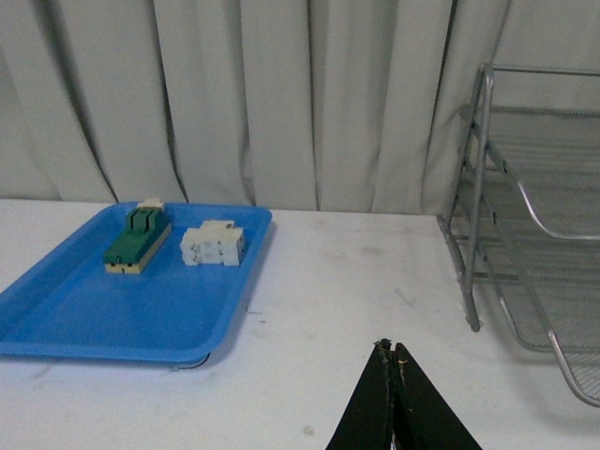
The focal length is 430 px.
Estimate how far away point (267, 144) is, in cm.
65.5
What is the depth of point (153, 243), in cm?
60.3
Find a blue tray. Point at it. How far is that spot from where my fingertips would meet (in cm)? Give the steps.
Where the fingertips would meet: at (382, 342), depth ≈ 10.2 cm
Blue tray: at (68, 309), depth ≈ 50.4 cm
Forward = object depth - fingertip depth = 50.4 - 10.2 = 40.2 cm
Right of the fingertips ≈ -33.5 cm
Down from the fingertips ≈ 4.7 cm
Total distance = √(forward² + right² + down²) = √(40.2² + (-33.5)² + 4.7²) = 52.5 cm
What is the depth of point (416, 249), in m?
0.644
